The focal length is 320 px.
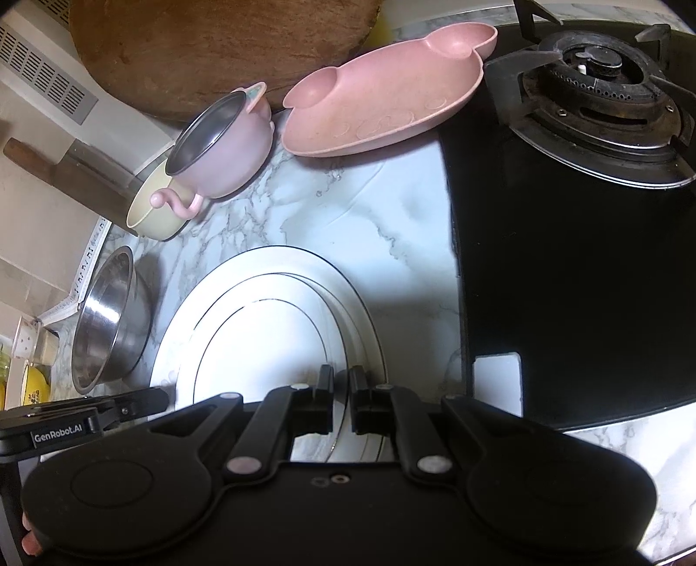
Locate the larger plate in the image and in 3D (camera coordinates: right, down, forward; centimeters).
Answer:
[279,261], at (-4.0, -2.1, 19.8)

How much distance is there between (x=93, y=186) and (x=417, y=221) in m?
0.502

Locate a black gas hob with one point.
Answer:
(579, 227)

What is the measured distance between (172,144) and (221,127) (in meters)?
0.129

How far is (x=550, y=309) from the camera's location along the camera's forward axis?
143mm

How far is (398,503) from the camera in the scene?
0.047 metres

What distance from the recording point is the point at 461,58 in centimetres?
22.1

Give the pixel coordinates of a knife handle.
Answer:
(35, 161)

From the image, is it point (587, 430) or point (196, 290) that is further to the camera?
point (196, 290)

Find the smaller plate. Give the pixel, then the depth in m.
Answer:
(261,344), 0.194 m

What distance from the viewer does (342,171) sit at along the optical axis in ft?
0.878

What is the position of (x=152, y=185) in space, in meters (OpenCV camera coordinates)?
(-0.275, -0.160, 0.391)

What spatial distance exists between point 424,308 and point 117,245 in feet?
1.641

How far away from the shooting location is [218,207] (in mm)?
348

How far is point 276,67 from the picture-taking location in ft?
1.024

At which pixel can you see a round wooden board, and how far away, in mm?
(218, 48), 275 mm

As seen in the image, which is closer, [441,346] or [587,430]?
[587,430]

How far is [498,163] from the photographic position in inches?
7.48

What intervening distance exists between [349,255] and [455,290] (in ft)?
0.264

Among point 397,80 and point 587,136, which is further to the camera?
point 397,80

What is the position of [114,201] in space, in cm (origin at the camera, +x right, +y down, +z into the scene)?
(-37.8, -15.7, 42.3)

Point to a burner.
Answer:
(605, 100)

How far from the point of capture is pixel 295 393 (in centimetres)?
9.8
